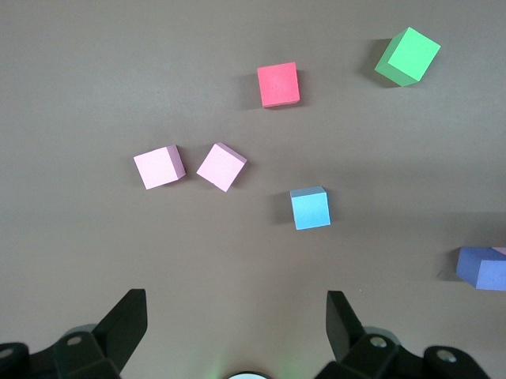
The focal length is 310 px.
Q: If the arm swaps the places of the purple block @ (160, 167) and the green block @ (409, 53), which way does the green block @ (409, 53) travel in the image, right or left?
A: Left.
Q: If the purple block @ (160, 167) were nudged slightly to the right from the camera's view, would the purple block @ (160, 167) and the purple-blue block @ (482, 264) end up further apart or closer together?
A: Closer together.
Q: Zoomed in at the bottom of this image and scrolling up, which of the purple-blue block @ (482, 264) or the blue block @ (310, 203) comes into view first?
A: The purple-blue block.
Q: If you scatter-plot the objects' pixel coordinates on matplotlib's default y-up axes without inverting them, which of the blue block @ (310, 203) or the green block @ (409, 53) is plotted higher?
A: The blue block.
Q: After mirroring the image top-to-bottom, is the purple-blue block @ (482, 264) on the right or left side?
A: Right.
